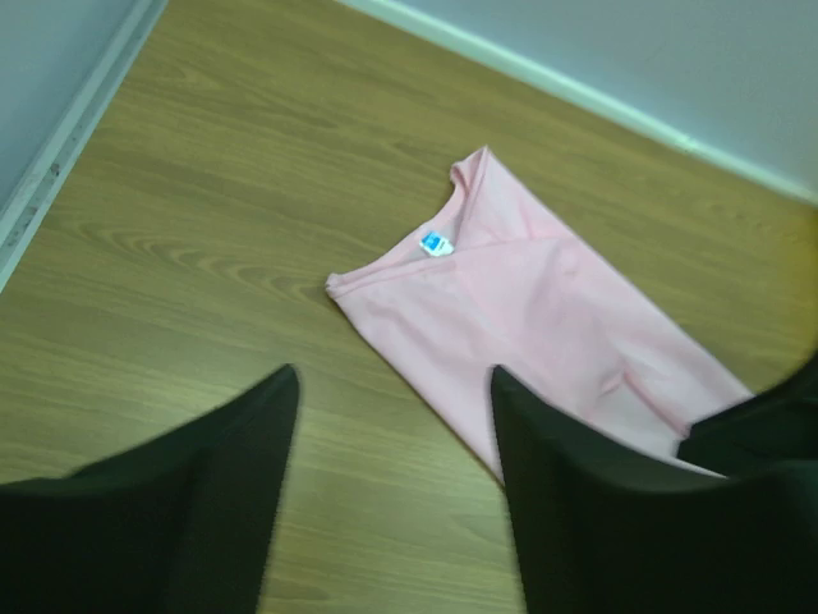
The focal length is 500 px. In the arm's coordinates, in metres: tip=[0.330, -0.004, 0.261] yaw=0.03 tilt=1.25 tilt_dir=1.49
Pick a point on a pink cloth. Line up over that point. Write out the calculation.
Pink cloth: pixel (524, 299)
Where the gripper would land: (303, 451)
Error right in the image ≈ 0.190 m
Error up in the image ≈ 0.139 m
Image right, in the arm's axes = (cos(yaw), sin(yaw)) = (cos(0.03), sin(0.03)) = (1.000, 0.030)
Image up, in the arm's axes = (-sin(yaw), cos(yaw)) = (-0.030, 1.000)
Move = error right × image right + error up × image up = 0.190 × (1.000, 0.030) + 0.139 × (-0.030, 1.000) = (0.186, 0.145) m
Target = tip + move = (0.330, -0.004) + (0.186, 0.145) = (0.516, 0.141) m
Distance to move = √(0.186² + 0.145²) = 0.236 m
Lined up before moving (within 0.02 m)? 0.236 ≥ 0.02, so no
